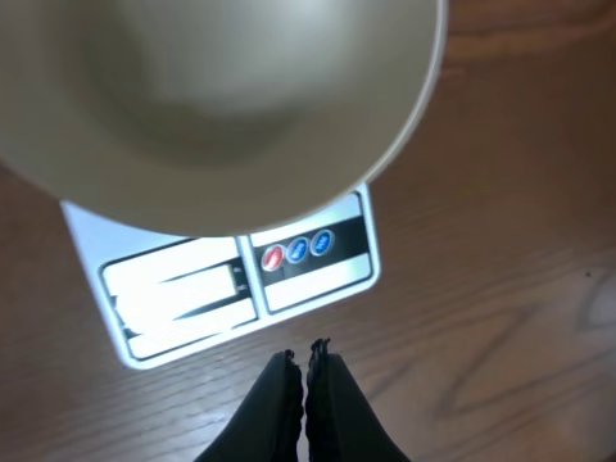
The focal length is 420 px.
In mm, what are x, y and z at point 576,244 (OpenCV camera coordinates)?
(212, 11, 325)

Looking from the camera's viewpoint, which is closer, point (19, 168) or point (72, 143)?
point (19, 168)

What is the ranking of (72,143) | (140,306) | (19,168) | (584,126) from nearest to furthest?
1. (19,168)
2. (72,143)
3. (140,306)
4. (584,126)

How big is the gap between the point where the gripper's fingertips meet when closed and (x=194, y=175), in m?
0.108

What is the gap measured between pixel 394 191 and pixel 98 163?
17.9 cm

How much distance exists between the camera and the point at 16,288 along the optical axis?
8.05 inches

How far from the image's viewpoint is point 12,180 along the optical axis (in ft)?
0.657

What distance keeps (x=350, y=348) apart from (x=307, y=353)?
0.097 feet

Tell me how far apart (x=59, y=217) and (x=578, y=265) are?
36.1 centimetres

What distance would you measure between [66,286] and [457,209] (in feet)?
0.793

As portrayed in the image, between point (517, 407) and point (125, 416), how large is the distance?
28.0 centimetres

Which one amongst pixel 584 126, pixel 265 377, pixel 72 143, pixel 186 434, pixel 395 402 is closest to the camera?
pixel 265 377

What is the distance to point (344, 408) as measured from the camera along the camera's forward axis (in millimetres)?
68

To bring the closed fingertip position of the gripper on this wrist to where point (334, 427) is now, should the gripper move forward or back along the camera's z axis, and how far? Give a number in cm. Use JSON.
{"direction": "back", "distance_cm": 3.3}

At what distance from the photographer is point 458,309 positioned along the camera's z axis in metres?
0.293

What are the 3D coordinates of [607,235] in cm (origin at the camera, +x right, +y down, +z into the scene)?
(24.4, 0.4, 33.6)

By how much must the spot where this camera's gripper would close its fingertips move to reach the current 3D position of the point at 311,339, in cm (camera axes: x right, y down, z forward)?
(0.3, 3.3, 16.2)

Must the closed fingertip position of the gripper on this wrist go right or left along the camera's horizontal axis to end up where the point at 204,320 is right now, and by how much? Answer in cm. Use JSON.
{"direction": "left", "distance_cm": 5.4}

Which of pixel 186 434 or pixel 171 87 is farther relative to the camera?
pixel 186 434

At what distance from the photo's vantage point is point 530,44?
0.296 metres

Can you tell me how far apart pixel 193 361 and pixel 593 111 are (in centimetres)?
34.2

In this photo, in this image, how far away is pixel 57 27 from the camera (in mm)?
164

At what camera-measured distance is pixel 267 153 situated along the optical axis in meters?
0.191

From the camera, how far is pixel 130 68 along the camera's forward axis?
0.588 ft

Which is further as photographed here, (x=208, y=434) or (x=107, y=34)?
(x=208, y=434)

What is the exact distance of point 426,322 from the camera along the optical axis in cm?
28.5

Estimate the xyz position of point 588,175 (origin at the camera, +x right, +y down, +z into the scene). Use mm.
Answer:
(220, -44, 323)
